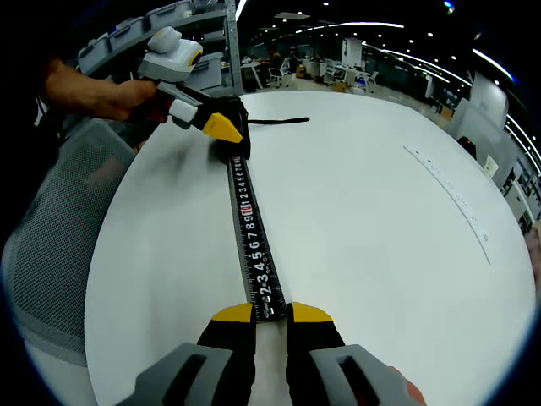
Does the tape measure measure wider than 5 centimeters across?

no

